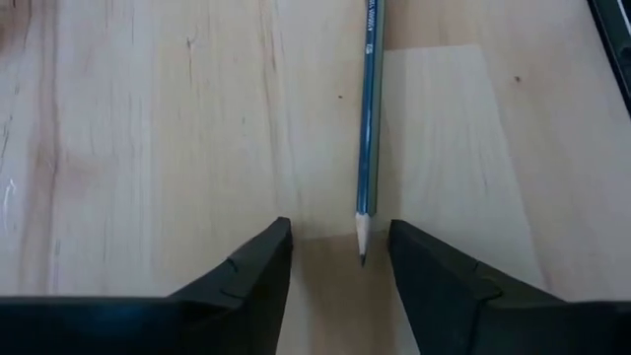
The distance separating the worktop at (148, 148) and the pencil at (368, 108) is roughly 3.2 inches.
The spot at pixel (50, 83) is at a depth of 4.7 inches.
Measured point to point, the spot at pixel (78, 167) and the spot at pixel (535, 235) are 6.5 inches apart.
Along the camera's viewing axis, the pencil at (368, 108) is 4.6 inches out.
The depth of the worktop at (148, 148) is 4.5 inches.
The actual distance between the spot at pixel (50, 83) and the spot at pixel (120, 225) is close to 2.4 inches.
